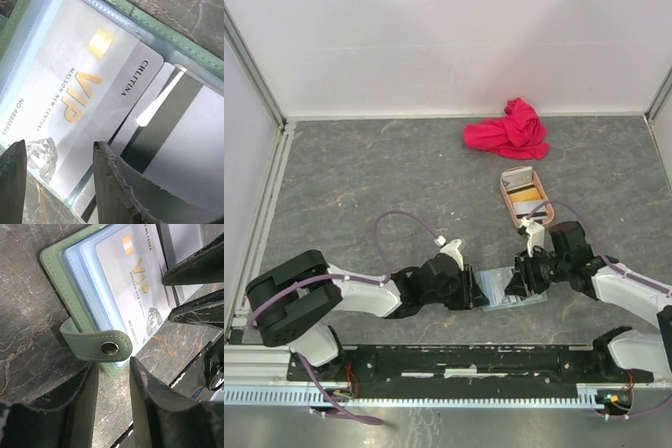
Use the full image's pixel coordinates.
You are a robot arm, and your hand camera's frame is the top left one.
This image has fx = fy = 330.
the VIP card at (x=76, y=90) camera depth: 6.0 inches
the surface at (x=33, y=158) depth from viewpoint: 6.7 inches
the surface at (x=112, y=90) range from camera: 5.8 inches
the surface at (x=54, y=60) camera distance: 6.2 inches
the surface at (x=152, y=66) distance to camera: 5.5 inches
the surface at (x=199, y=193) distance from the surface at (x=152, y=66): 2.1 inches
